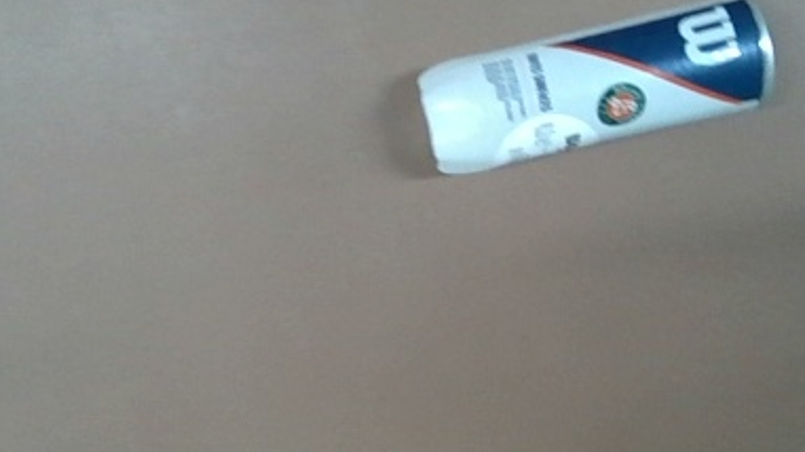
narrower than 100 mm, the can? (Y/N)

Y

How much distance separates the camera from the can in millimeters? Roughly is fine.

496 mm

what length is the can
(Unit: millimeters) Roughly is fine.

213 mm

